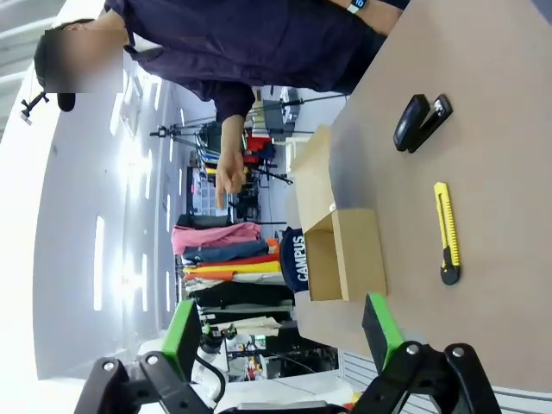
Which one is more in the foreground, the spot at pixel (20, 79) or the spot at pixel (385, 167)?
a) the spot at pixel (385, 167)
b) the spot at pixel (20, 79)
a)
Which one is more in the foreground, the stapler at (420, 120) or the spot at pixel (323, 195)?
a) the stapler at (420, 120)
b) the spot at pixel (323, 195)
a)
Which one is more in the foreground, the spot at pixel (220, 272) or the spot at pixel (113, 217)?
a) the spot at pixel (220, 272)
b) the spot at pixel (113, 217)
a)
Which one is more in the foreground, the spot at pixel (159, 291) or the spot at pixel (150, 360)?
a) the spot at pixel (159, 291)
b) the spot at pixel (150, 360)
b)
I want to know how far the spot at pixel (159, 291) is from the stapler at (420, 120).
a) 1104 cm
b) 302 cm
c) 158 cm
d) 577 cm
d)
